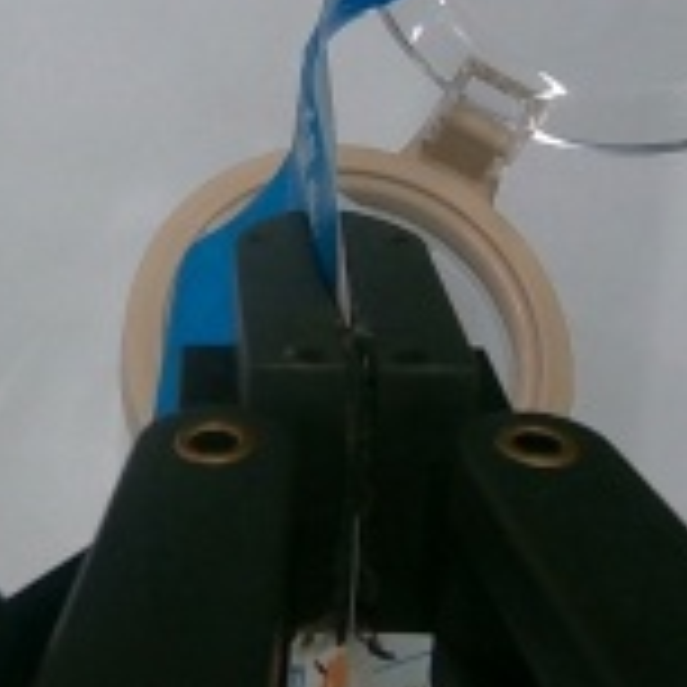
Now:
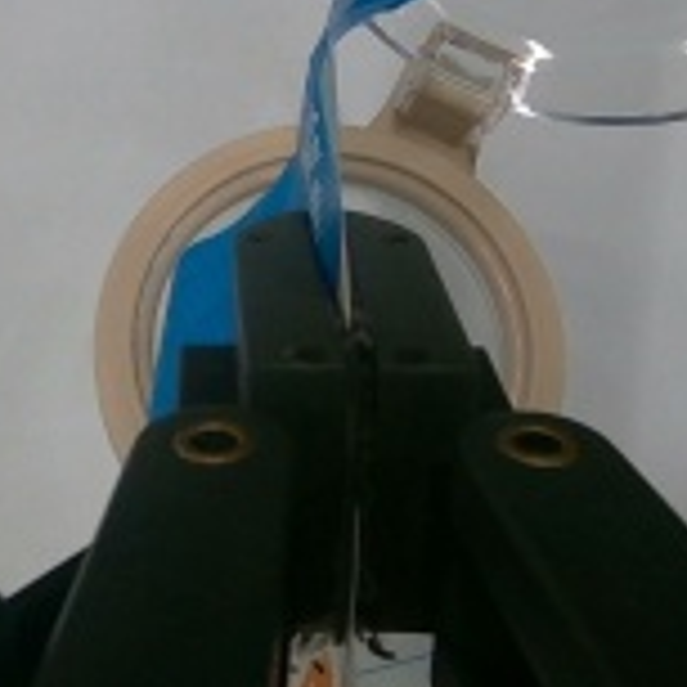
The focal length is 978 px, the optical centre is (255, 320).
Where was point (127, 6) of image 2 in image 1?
[169, 74]
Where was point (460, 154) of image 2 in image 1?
[481, 186]
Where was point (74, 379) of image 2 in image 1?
[85, 408]
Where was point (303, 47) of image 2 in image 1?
hidden
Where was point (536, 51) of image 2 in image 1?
[554, 88]
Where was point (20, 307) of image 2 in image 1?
[40, 335]
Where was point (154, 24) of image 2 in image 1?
[193, 92]
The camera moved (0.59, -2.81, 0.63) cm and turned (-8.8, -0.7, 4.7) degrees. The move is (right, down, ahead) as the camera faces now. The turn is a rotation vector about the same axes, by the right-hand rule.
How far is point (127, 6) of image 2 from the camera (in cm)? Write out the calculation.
Match in image 1: (169, 74)
Lens distortion: small
With the camera's turn undone = (169, 74) rotated by (8.8, 0.7, -4.7) degrees = (150, -85)
Parallax in y = -85 − 6 = -91 px
Pixels from centre = -85 − 320 = -405 px
Depth = (focal length × move down − pixels from centre × move ahead) / parallax = (978 × (-2.81) − (-405) × 0.63) / (-91) = (-2748.18 − (-255.15)) / (-91) = -2493.03 / (-91) = 27.4 cm
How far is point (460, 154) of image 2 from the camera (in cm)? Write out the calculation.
Match in image 1: (481, 186)
Lens distortion: small
With the camera's turn undone = (481, 186) rotated by (8.8, 0.7, -4.7) degrees = (483, 8)
Parallax in y = 8 − 154 = -146 px
Pixels from centre = 8 − 320 = -312 px
Depth = (focal length × move down − pixels from centre × move ahead) / parallax = (978 × (-2.81) − (-312) × 0.63) / (-146) = (-2748.18 − (-196.56)) / (-146) = -2551.62 / (-146) = 17.5 cm
